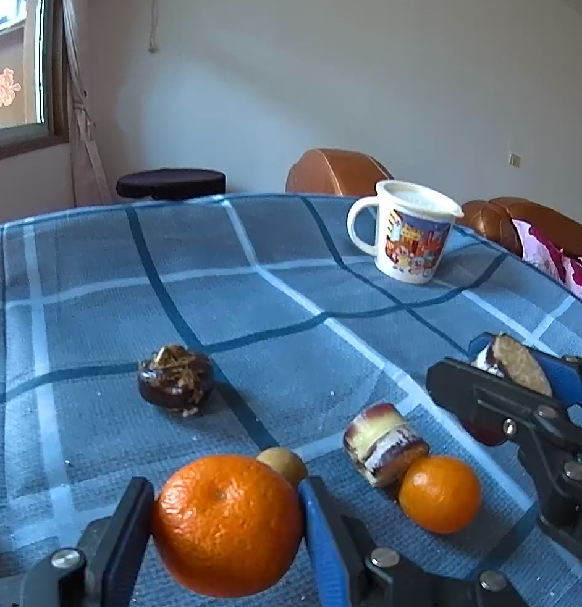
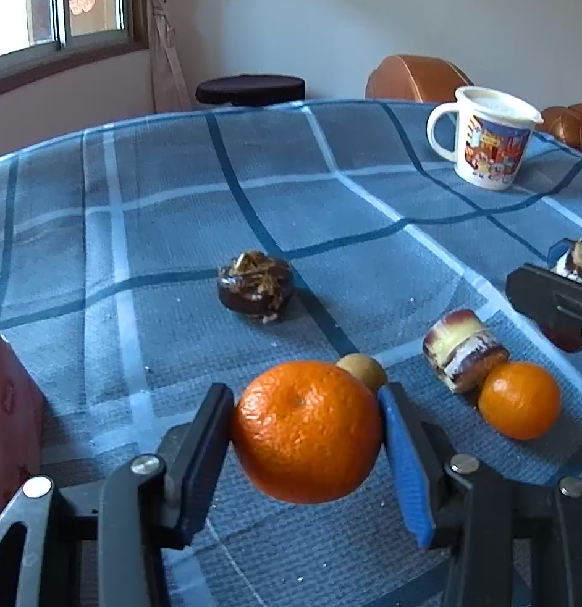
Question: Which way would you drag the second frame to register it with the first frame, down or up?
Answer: down

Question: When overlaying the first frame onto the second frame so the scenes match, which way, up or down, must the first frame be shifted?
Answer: up

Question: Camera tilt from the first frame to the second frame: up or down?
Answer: down

